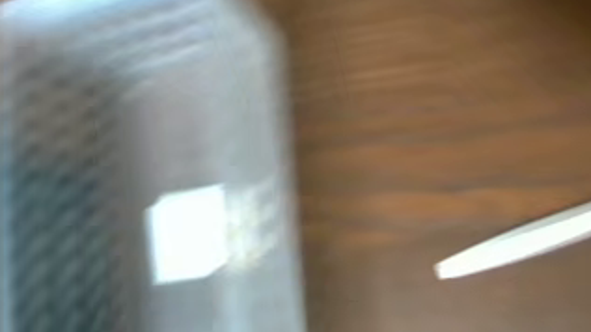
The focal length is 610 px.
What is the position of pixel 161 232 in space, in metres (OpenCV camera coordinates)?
(-0.076, 0.038, 0.347)

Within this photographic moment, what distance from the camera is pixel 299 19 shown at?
33.1 centimetres

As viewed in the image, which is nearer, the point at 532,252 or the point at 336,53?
the point at 532,252

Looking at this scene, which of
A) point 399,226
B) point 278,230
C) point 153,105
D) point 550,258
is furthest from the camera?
point 153,105

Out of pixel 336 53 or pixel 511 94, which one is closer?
pixel 511 94

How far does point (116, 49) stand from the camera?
0.330 meters

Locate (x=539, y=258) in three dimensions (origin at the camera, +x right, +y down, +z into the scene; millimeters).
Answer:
(112, 42, 269)

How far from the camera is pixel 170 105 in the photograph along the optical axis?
354 mm

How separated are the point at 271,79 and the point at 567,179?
160 millimetres

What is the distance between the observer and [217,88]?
13.52 inches

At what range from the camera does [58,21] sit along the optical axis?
0.291 metres

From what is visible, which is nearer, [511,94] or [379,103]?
[511,94]

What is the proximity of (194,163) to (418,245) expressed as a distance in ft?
0.437

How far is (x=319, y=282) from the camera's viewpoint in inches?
12.13

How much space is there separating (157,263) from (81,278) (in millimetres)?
43

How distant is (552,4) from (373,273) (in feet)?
0.504

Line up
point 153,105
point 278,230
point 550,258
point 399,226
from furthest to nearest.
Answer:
point 153,105, point 278,230, point 399,226, point 550,258

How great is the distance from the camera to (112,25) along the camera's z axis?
0.983ft

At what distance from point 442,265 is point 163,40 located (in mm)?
184

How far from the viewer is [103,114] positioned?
1.137 feet

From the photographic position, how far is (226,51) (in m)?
0.344

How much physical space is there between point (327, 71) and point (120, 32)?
0.347 feet

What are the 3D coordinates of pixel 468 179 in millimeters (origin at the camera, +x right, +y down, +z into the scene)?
(83, 7, 286)
